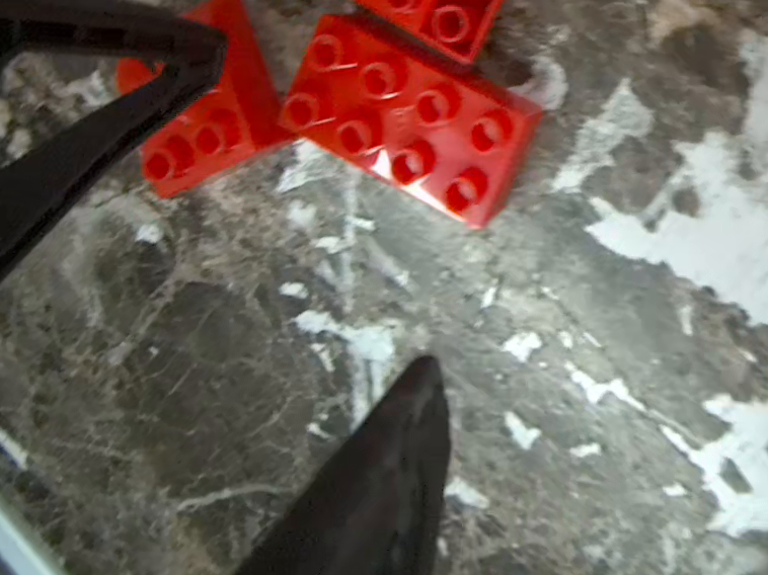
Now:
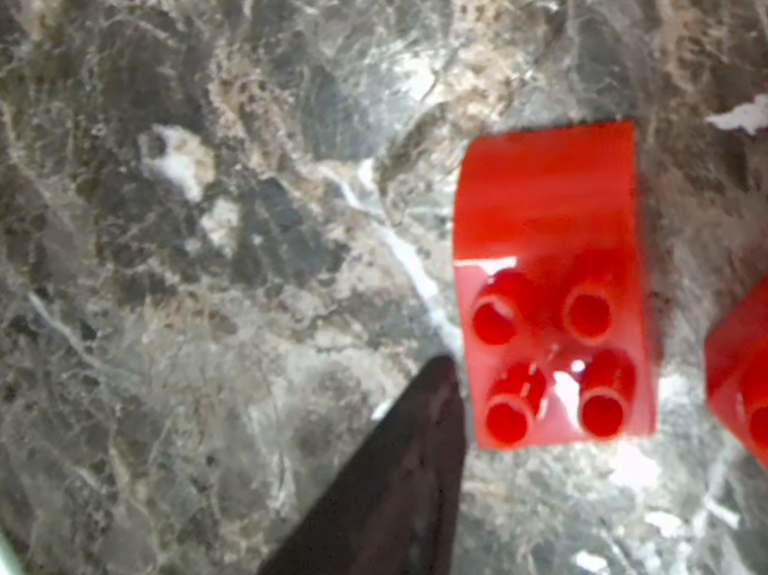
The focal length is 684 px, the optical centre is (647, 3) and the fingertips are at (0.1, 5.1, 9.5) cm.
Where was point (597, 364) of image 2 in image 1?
[213, 122]
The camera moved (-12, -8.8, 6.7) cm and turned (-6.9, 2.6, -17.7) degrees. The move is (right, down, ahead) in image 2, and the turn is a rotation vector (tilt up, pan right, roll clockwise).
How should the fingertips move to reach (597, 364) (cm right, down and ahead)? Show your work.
Match in image 1: (213, 122)
Lens distortion: small
With the camera's turn undone = (213, 122) rotated by (6.9, -2.6, 17.7) degrees = (166, -104)
Disparity in y = -104 - 364 = -468 px
Pixels from centre = -104 - 3 = -107 px
Depth = (focal length · move down - pixels from centre · move ahead) / disparity = (684 · (-8.8) - (-107) · 6.7) / (-468) = (-6019.2 - (-716.9)) / (-468) = -5302.3 / (-468) = 11.3 cm
Right of the camera ≈ -0.8 cm
Down from the camera ≈ 5.6 cm
From the fingertips = (right, down, depth) - fingertips = (-0.8, 5.6, 11.3) - (0.1, 5.1, 9.5) = (-0.9, 0.5, 1.8) cm
If I closed now, would that point be between the fingertips? maybe
